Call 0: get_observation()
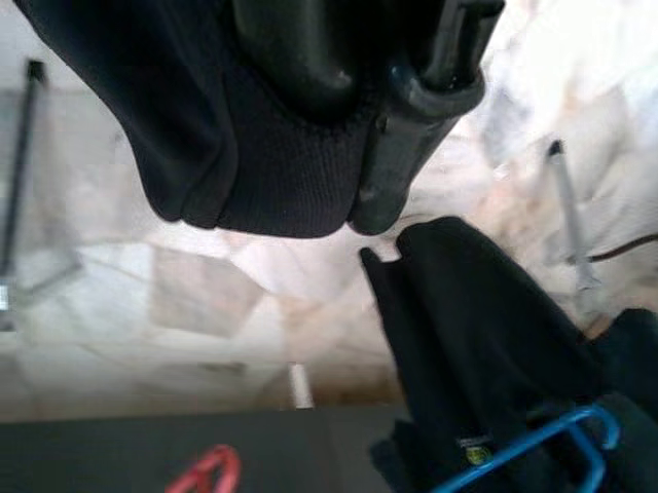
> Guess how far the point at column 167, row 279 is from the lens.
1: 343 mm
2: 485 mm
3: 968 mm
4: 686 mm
3
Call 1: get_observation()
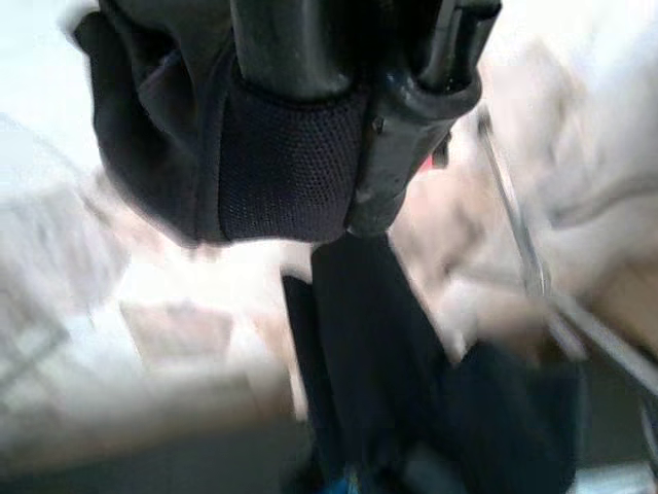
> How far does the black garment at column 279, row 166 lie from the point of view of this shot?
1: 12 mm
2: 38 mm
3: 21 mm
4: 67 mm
4
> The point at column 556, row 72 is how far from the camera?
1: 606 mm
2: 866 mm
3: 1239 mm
2
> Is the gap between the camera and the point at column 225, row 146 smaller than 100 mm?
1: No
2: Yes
2
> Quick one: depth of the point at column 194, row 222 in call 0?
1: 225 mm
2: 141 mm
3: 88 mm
3
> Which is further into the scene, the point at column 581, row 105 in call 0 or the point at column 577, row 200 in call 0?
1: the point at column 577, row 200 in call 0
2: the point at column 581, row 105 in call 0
1
